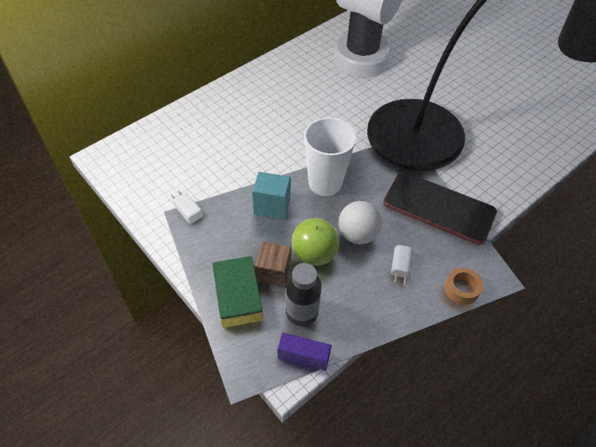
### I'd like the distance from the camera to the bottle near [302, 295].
26.2 in

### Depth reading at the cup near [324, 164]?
30.9 in

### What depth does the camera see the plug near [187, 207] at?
31.9 in

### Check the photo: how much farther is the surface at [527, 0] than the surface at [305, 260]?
17.1 in

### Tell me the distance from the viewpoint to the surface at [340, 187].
33.7 in

